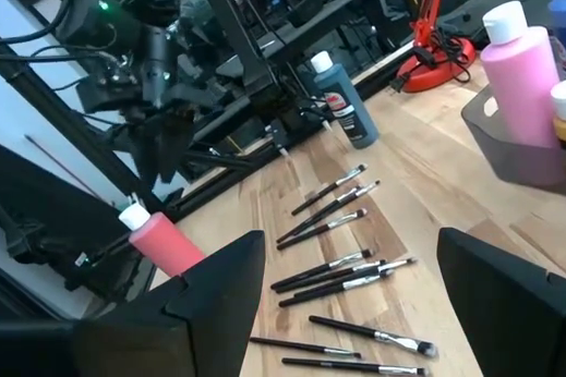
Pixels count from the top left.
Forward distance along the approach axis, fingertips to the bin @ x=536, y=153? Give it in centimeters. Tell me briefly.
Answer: 20.4 cm or so.
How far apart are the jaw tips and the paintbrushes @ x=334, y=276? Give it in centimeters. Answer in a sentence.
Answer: I'd put it at 29.2 cm.
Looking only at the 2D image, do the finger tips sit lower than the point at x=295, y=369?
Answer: No.
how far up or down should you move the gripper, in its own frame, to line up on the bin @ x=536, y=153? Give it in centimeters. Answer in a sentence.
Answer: Go 3.0 cm down.
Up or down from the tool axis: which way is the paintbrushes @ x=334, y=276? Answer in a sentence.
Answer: You'd move down.
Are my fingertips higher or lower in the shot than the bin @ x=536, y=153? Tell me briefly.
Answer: The fingertips are lower in the shot.
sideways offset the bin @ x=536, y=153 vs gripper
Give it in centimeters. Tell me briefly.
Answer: Approximately 17.5 cm to the right.
